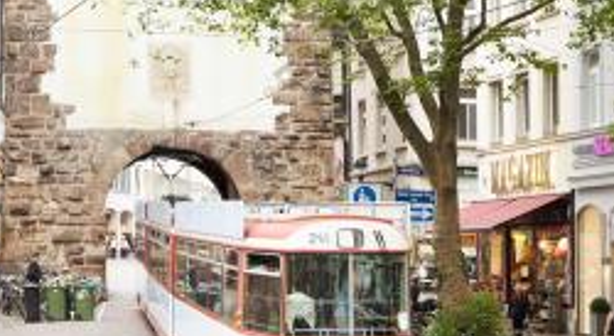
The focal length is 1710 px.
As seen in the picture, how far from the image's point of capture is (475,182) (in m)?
54.7

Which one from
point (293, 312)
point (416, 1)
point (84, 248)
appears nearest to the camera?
point (293, 312)

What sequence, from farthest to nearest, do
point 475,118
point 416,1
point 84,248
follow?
point 475,118
point 84,248
point 416,1

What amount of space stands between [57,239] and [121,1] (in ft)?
20.8

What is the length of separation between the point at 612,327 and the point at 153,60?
57.7 ft

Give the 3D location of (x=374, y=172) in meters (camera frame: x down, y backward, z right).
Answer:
(0.17, -59.97, 2.36)

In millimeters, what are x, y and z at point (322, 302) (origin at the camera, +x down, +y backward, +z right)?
(1489, -18981, 179)

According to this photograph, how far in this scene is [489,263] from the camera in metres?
47.0

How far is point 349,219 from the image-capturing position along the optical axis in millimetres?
19330

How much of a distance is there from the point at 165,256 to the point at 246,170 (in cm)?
1501

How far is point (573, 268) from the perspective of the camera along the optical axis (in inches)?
1584

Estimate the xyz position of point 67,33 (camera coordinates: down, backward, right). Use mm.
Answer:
(-3461, -44343, -6110)

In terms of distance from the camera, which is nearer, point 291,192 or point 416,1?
point 416,1

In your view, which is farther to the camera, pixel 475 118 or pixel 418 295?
pixel 475 118

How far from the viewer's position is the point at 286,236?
19243 millimetres

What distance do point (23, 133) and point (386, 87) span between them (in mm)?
17052

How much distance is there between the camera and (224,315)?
21501mm

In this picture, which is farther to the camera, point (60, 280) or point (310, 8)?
point (60, 280)

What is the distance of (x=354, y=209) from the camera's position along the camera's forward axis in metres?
20.2

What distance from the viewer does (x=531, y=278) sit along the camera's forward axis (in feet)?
142

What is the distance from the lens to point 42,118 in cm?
4422

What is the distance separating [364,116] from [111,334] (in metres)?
28.3

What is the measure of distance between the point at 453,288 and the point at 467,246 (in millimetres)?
19601
